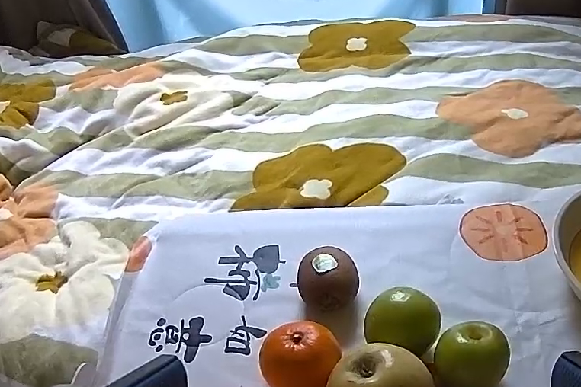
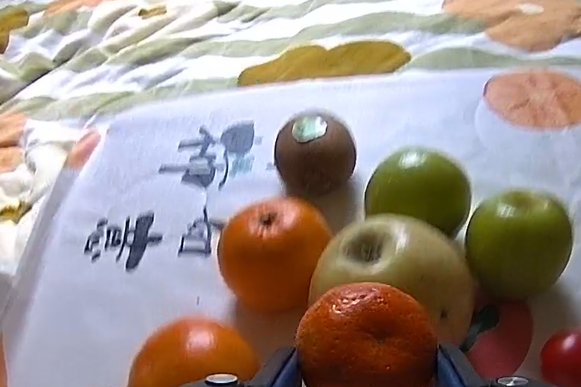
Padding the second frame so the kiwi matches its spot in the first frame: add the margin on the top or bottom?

Top

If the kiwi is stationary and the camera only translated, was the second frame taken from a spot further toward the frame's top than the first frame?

No

